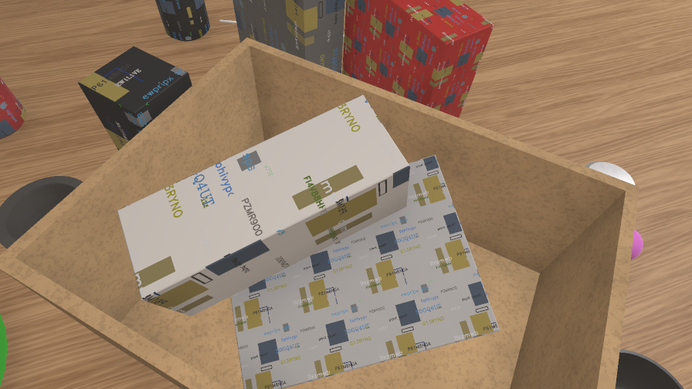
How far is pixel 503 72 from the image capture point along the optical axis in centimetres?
70.2

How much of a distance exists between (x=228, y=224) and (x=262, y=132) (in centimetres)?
28.5

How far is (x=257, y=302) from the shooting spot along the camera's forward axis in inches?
13.72

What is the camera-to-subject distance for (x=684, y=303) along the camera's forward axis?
478mm

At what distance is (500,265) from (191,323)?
35.1cm

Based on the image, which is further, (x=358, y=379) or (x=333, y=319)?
(x=358, y=379)

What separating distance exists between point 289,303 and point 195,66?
48.1 centimetres

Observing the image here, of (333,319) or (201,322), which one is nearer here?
(333,319)

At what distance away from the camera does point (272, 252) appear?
0.297 meters

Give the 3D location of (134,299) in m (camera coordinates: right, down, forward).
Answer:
(-0.222, 0.111, 0.437)

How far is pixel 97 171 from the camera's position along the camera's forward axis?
0.334m

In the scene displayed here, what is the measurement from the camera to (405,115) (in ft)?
1.328

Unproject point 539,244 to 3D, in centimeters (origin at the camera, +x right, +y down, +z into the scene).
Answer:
(20.9, 5.4, 45.1)

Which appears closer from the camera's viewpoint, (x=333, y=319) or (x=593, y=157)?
(x=333, y=319)

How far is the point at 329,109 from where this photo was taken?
450mm

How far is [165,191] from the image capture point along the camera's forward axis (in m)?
0.293

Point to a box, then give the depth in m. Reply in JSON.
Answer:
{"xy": [367, 295], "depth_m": 0.333}

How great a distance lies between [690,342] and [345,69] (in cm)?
50.3
